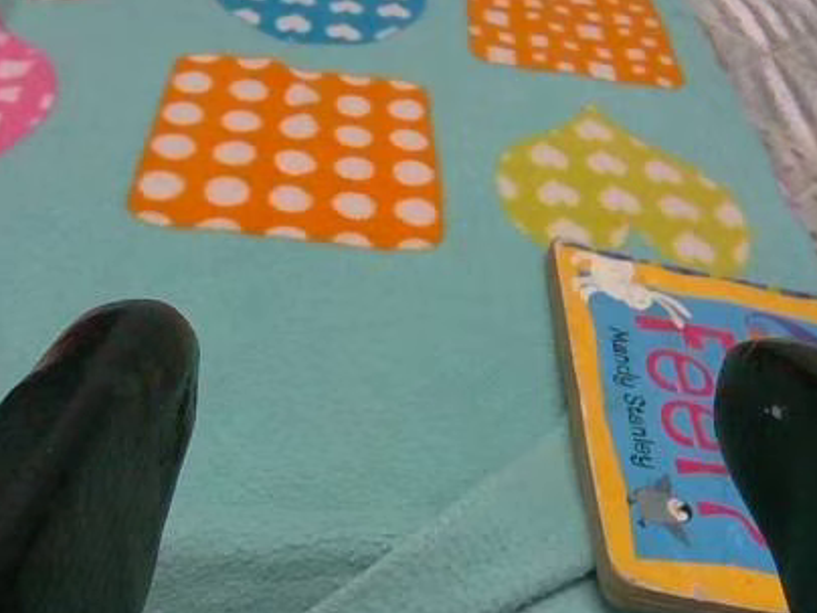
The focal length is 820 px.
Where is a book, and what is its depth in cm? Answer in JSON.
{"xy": [648, 328], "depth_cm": 33.4}
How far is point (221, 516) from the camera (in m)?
0.26
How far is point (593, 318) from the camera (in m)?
0.33
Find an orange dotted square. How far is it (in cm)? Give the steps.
Location: (265, 146)
Endpoints: (151, 135), (437, 166)
Span in pixels = sqrt((437 - 151)^2 + (166 - 135)^2) = 288 px
True span ≈ 13.6 cm
Depth = focal length * true span / span in pixels = 820 * 13.6 / 288 = 38.7 cm
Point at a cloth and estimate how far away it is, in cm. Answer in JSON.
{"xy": [81, 120], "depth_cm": 38.2}
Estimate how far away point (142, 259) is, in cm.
32.7
